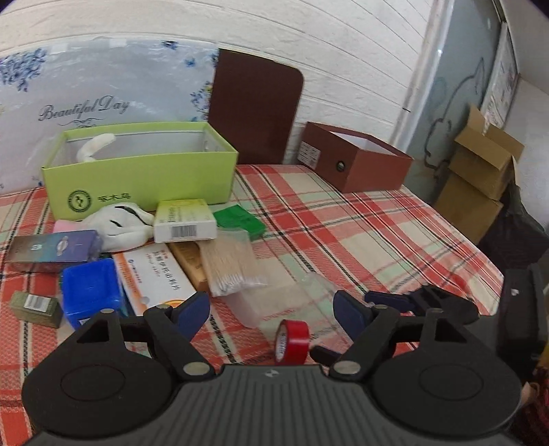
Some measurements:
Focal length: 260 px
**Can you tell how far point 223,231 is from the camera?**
0.300 m.

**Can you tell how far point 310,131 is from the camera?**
0.587 m.

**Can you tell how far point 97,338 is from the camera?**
0.075 m.

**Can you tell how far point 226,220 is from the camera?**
0.346 m.

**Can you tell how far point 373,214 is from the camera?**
0.521 m.

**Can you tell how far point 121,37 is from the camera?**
0.277 m.

